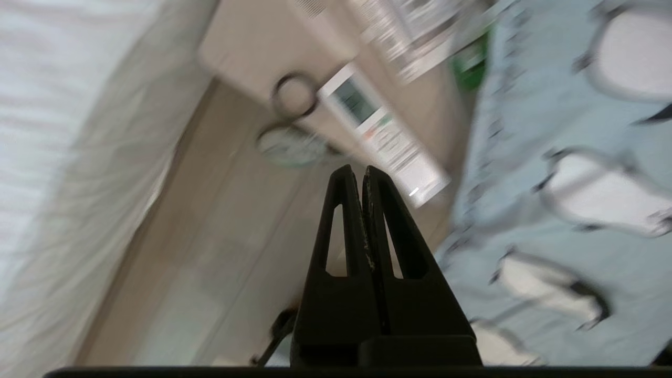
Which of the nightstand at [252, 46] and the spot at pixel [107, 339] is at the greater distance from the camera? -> the spot at pixel [107, 339]
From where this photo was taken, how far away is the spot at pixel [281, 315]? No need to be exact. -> 1129 mm
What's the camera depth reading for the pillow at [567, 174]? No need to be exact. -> 331 mm
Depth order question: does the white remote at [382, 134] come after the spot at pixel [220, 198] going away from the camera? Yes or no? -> no
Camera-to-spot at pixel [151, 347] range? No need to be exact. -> 1139 mm
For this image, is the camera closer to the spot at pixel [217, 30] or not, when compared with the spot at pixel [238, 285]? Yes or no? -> yes
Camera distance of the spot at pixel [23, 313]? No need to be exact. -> 505 mm
